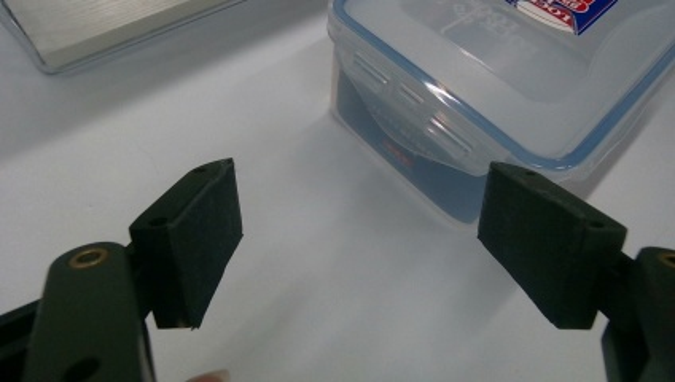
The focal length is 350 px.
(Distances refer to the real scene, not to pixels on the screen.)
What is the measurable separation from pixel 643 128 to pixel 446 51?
185mm

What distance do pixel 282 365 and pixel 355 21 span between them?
0.466ft

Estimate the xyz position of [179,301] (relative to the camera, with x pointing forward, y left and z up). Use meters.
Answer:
(0.075, 0.034, -0.024)

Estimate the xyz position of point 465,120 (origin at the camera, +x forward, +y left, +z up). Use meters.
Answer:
(0.122, -0.045, 0.025)

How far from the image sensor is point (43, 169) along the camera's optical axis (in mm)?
170

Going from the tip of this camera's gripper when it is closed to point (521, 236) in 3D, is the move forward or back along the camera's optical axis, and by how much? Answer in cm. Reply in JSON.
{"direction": "back", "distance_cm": 2.2}

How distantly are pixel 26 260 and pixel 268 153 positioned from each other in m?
0.115

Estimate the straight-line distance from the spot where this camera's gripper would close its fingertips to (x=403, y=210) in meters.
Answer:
0.071

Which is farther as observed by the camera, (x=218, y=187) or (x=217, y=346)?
(x=217, y=346)

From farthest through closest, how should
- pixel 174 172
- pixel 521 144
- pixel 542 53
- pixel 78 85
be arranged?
pixel 78 85 > pixel 174 172 > pixel 542 53 > pixel 521 144

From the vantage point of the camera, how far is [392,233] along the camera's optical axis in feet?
0.560

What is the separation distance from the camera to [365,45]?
138 millimetres

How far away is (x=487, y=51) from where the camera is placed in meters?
0.137

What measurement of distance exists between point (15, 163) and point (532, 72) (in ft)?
0.788

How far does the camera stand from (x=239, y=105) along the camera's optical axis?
20.2 cm

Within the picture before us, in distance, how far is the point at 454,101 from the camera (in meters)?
0.124

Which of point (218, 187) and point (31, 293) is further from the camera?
point (31, 293)

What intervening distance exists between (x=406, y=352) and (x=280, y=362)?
0.052 meters

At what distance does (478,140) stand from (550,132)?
0.083ft

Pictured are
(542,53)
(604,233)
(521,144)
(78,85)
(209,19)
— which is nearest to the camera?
(604,233)

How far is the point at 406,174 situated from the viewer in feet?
0.595

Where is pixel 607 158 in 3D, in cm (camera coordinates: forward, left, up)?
(21.1, -16.6, 2.0)

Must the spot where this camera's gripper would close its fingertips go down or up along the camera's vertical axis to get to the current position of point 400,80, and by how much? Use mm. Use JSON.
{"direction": "up", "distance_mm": 45}

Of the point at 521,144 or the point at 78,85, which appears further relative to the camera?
the point at 78,85

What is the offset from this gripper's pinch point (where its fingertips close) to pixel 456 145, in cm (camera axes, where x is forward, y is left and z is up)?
(1.8, -3.5, 1.9)

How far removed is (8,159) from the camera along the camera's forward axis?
6.70 inches

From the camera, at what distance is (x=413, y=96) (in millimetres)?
132
